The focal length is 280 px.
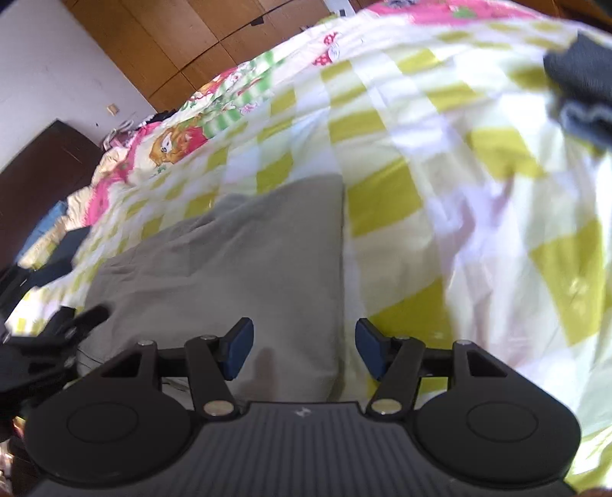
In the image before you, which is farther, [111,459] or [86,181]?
[86,181]

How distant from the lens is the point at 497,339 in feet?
0.329

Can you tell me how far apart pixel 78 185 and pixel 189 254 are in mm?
1363

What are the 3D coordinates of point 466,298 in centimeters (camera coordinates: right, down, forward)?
(7.8, 2.1, 11.8)

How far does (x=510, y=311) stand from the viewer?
0.102 metres

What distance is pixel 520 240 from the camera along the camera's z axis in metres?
0.115

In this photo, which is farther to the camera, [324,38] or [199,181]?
[324,38]

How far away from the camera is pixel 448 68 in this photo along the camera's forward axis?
247 mm

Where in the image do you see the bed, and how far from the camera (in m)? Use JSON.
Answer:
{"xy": [478, 214], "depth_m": 0.136}

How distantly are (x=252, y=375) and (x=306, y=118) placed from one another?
31.8 cm

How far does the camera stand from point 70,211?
0.858 m

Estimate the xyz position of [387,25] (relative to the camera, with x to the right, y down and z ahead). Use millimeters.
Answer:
(196, -517, 466)

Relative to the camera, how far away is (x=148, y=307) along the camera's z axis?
247mm

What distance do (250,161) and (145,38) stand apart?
7.445ft

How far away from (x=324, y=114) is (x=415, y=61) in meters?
0.150

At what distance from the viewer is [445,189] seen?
159mm

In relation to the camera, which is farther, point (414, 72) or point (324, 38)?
point (324, 38)

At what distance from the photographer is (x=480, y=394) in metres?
0.053
